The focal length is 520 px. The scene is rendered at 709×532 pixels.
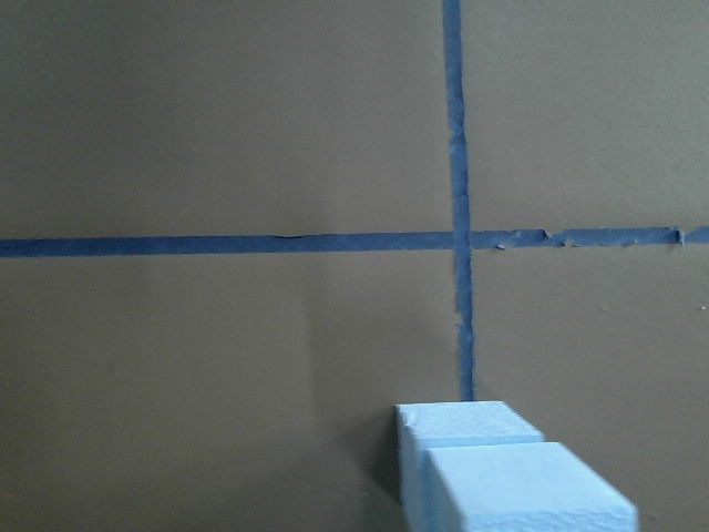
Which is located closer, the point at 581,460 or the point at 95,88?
the point at 95,88

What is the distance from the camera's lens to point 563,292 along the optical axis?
11.54 inches

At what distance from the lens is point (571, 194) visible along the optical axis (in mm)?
292

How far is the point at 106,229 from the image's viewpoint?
0.917 feet

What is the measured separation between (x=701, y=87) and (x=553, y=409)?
20.4 cm

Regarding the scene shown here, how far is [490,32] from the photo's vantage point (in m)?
0.29

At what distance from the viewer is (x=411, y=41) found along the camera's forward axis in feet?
0.93

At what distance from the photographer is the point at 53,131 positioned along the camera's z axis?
0.28 m

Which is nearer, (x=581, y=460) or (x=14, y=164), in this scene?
(x=14, y=164)

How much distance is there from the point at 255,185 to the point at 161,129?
0.06 meters

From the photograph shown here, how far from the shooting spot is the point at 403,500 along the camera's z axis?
0.942ft

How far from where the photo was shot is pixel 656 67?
292 mm

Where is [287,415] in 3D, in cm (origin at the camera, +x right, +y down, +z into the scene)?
(-3.8, 8.1, 28.8)

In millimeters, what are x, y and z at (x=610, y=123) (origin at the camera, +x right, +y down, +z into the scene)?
(145, -82, 291)

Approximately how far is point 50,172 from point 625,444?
0.36 m

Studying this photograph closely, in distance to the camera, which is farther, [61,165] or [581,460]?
[581,460]

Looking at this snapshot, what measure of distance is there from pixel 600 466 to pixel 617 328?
8.0 centimetres

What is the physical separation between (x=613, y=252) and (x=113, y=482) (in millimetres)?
308

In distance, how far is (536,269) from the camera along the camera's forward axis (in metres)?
0.29

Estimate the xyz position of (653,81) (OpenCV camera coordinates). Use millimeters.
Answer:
(169, -107, 292)

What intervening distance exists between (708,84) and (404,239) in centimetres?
19.7
